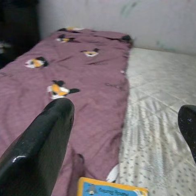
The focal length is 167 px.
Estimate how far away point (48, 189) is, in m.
0.07
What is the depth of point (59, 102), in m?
0.09
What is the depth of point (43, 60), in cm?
87.2
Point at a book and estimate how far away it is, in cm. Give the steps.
Location: (111, 188)
Opposite edges: (78, 186), (136, 186)
Apparent span = 136 - 78 = 58 px
Physical span ≈ 12.9 cm
Distance = focal length × physical span / apparent span = 167 × 12.9 / 58 = 37.1 cm
